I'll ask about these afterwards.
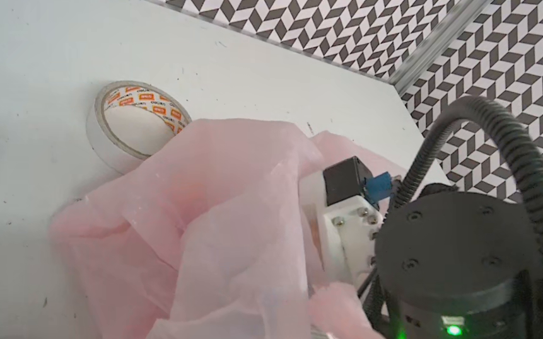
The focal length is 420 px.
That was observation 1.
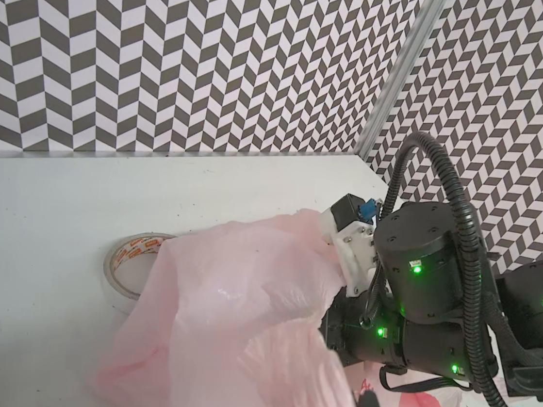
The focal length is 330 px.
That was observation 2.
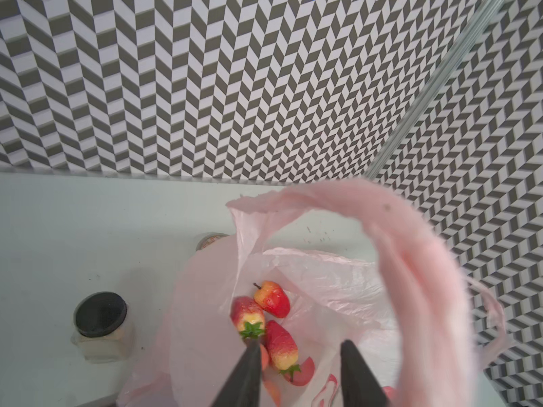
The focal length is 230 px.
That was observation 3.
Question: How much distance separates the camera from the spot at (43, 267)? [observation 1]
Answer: I'd say 294 millimetres.

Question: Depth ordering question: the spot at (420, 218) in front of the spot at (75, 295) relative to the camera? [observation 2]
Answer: yep

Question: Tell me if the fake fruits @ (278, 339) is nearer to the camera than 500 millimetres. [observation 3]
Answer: yep

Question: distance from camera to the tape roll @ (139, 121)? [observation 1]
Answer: 416 millimetres, roughly.

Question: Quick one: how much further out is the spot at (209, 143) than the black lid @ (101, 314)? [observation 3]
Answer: The spot at (209, 143) sits 295 millimetres further back.

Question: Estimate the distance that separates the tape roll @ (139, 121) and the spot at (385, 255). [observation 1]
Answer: It's about 310 millimetres.

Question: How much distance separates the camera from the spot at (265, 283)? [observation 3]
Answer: Its depth is about 377 millimetres.

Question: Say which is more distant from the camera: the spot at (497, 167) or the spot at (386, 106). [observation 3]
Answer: The spot at (386, 106), by depth.

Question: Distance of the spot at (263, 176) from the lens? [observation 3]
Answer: The depth is 667 millimetres.

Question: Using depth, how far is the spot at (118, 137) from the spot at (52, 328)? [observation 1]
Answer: I'd say 149 millimetres.

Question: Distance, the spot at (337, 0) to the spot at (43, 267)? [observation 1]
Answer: Somewhere around 548 millimetres.

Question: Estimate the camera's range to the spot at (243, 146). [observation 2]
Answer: I'd estimate 652 millimetres.

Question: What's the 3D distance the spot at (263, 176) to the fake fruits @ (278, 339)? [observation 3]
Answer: I get 427 millimetres.

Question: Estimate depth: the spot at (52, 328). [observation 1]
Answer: Looks like 276 millimetres.

